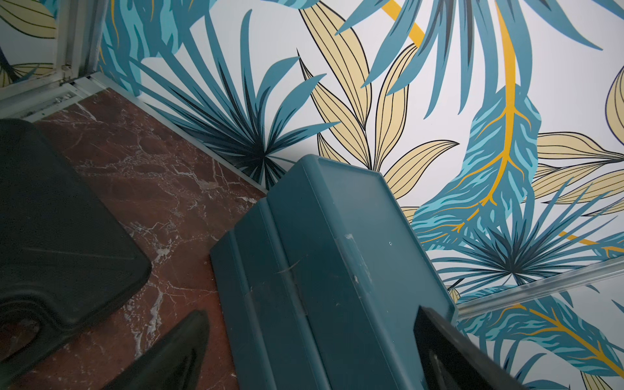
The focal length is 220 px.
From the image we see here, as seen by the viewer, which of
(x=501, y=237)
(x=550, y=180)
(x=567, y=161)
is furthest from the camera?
(x=501, y=237)

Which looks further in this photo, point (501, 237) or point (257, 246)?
point (501, 237)

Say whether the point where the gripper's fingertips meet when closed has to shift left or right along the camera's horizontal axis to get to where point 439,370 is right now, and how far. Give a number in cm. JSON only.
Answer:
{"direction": "right", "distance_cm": 4.7}

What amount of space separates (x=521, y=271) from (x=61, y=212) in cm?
101.8

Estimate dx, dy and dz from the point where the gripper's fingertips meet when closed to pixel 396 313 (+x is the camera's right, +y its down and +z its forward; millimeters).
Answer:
(72, 43, 88)

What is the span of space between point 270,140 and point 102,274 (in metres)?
0.317

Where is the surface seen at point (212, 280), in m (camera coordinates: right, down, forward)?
(-0.142, 0.116, 0.313)

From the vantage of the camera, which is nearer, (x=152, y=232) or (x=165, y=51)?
(x=152, y=232)

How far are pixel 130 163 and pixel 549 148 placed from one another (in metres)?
0.736

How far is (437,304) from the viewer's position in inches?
10.03

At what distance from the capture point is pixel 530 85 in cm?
36.0

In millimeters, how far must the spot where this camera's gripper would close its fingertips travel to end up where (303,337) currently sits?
130

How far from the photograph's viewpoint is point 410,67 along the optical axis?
352 millimetres

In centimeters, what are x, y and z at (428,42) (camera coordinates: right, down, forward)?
(17.7, -21.5, 33.1)

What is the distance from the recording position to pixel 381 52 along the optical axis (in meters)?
0.340

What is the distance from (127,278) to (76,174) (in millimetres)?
110

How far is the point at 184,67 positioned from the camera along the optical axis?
366 mm

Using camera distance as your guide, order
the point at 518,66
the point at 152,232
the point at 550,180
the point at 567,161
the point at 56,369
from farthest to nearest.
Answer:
the point at 550,180 > the point at 567,161 > the point at 518,66 > the point at 152,232 > the point at 56,369

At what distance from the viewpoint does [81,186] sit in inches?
8.25

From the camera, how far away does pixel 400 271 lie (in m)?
0.229

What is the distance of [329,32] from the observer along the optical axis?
1.074 ft

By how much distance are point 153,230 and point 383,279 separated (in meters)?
0.295

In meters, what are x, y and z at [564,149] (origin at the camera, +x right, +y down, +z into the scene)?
(0.492, -0.083, 0.425)

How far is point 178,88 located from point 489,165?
2.040 feet

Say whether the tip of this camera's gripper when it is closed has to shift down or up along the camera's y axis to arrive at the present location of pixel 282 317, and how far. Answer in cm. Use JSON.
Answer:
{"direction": "down", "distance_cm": 6.5}

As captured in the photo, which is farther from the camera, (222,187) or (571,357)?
(571,357)

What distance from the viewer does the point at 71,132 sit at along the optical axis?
0.932 feet
